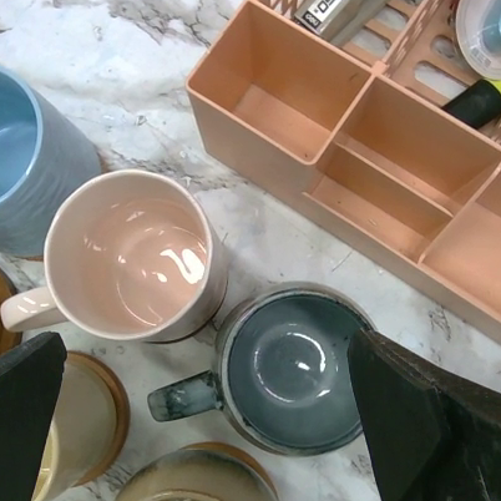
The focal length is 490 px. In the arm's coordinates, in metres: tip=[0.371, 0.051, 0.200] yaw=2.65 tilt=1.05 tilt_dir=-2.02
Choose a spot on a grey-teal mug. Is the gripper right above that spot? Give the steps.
Grey-teal mug: at (277, 378)
Spot straight below the gripper: (224, 348)
Error right in the picture ≈ 0.028 m
Error up in the picture ≈ -0.017 m
Picture right, in the arm's axes = (cos(yaw), sin(yaw)) = (cos(2.65), sin(2.65)) = (-0.882, 0.472)
Picture up, in the arm's axes = (-sin(yaw), cos(yaw)) = (-0.472, -0.882)
Move = error right · picture right + error up · picture up = 0.028 · (-0.882, 0.472) + (-0.017) · (-0.472, -0.882) = (-0.017, 0.028) m
Target = tip + move = (0.371, 0.051) + (-0.017, 0.028) = (0.354, 0.079) m
Distance to move = √((-0.017)² + 0.028²) = 0.033 m
Lined up (within 0.02 m)? 0.033 ≥ 0.02, so no
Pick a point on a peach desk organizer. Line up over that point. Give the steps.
Peach desk organizer: at (263, 97)
Spot straight below the gripper: (224, 348)
Error right in the picture ≈ 0.024 m
Error up in the picture ≈ 0.180 m
Picture right, in the arm's axes = (cos(yaw), sin(yaw)) = (cos(2.65), sin(2.65)) = (-0.882, 0.472)
Picture up, in the arm's axes = (-sin(yaw), cos(yaw)) = (-0.472, -0.882)
Move = error right · picture right + error up · picture up = 0.024 · (-0.882, 0.472) + 0.180 · (-0.472, -0.882) = (-0.106, -0.147) m
Target = tip + move = (0.371, 0.051) + (-0.106, -0.147) = (0.265, -0.096) m
Distance to move = √((-0.106)² + (-0.147)²) = 0.181 m
Already lined up (within 0.02 m)? 0.181 ≥ 0.02, so no
